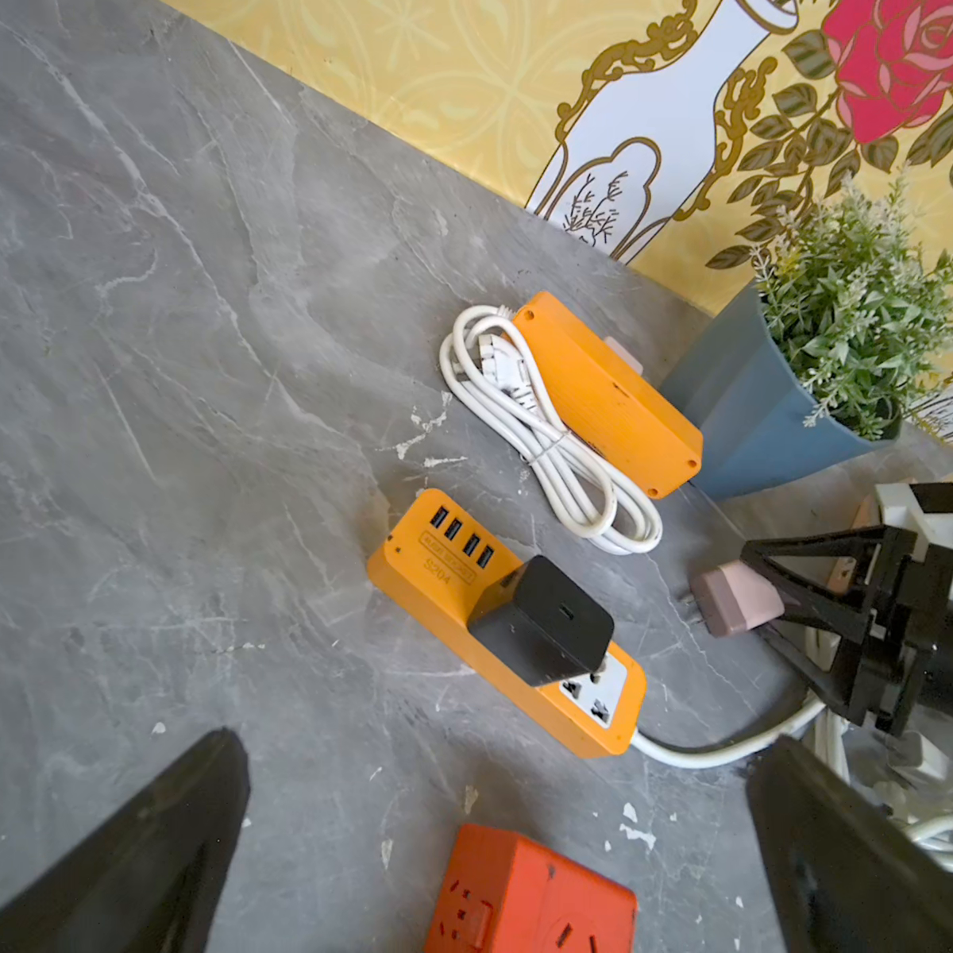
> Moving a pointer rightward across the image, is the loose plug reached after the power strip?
yes
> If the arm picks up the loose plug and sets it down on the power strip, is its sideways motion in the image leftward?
yes
